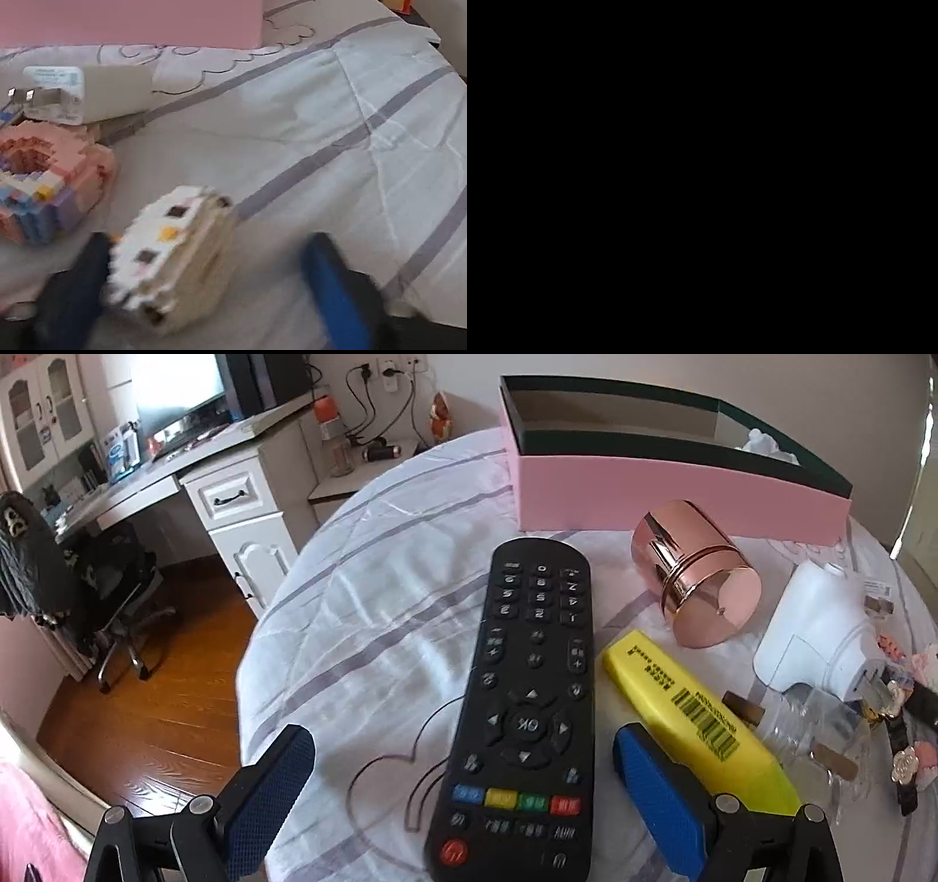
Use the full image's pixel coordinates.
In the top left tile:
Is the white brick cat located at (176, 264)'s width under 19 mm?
no
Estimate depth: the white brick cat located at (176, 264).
3.5 in
